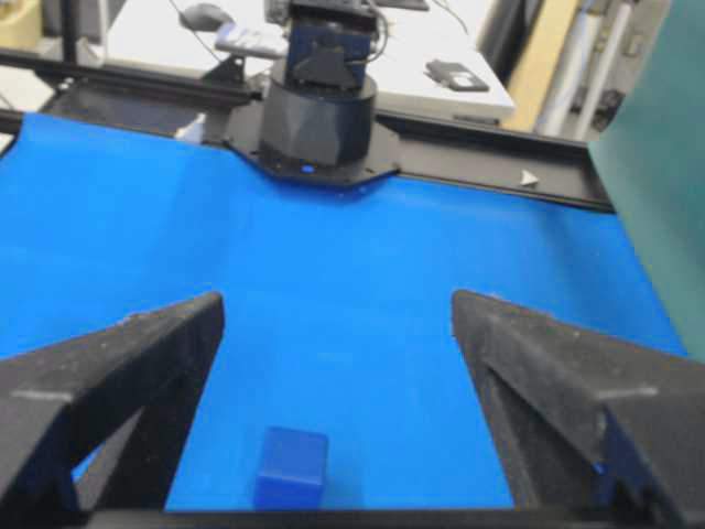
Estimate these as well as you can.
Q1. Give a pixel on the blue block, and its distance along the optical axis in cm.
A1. x=292, y=468, 42.7 cm

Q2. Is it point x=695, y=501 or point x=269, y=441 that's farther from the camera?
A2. point x=269, y=441

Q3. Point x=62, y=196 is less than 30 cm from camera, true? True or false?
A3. false

